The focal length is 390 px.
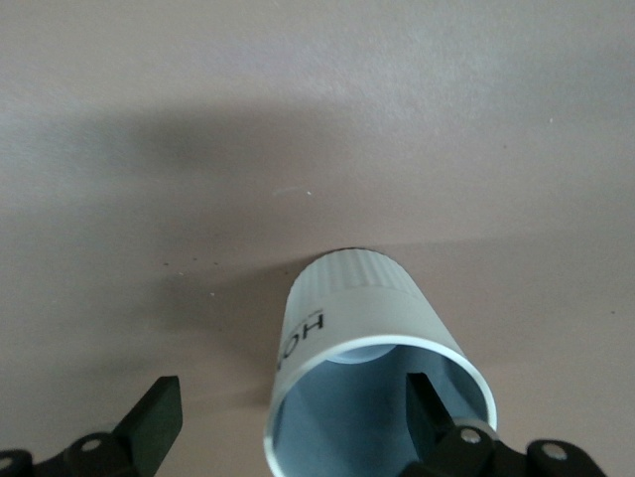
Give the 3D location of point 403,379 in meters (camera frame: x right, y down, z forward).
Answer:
(0.044, 0.073, 0.202)

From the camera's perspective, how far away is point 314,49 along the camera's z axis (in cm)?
18.4

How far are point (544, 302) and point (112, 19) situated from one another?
27.7 centimetres

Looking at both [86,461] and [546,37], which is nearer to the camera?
[86,461]

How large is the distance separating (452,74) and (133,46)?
0.155 meters

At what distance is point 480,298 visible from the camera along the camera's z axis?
228mm

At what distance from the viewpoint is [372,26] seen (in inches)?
7.13

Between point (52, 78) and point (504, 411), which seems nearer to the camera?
point (52, 78)

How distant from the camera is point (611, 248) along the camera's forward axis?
0.721 feet

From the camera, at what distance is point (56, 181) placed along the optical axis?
0.661 ft

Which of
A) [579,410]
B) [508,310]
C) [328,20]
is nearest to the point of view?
[328,20]

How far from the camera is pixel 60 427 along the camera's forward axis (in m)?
0.253

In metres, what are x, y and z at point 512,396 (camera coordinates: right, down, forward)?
(0.127, 0.103, 0.252)

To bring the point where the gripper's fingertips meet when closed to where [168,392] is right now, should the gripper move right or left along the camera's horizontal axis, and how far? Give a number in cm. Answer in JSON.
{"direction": "left", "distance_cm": 4.4}

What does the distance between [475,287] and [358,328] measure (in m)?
0.123

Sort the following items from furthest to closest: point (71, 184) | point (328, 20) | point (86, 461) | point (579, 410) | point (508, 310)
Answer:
point (579, 410) → point (508, 310) → point (71, 184) → point (328, 20) → point (86, 461)

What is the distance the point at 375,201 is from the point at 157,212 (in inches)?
4.67

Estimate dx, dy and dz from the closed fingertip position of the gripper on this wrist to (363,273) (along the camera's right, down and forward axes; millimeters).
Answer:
(31, -44, 14)

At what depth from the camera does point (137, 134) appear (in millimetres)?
195

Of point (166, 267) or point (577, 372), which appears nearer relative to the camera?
point (166, 267)

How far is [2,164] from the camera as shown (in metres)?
0.198

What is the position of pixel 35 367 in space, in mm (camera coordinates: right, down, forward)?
(-178, 79, 238)

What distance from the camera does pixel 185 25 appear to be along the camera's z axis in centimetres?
18.0

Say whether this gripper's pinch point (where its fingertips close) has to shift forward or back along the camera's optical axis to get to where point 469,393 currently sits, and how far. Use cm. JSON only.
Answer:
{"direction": "back", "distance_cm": 2.0}

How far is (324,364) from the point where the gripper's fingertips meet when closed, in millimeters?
59

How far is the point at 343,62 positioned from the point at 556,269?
0.552 feet
